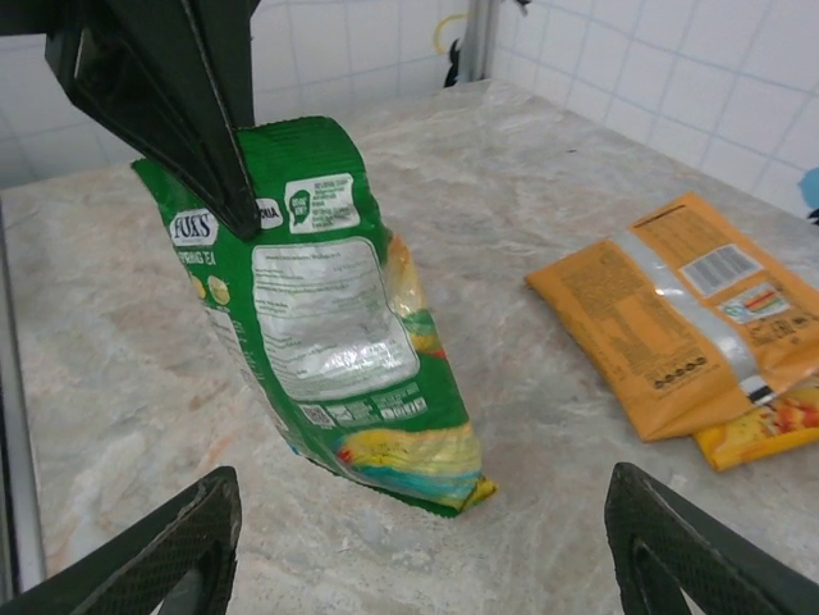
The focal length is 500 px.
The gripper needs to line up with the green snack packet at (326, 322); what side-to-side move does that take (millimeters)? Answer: left 31 millimeters
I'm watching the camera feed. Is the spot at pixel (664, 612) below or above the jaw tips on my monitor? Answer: below
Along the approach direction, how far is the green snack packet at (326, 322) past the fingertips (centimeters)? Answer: 7 centimeters
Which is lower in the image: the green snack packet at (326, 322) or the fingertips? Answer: the fingertips
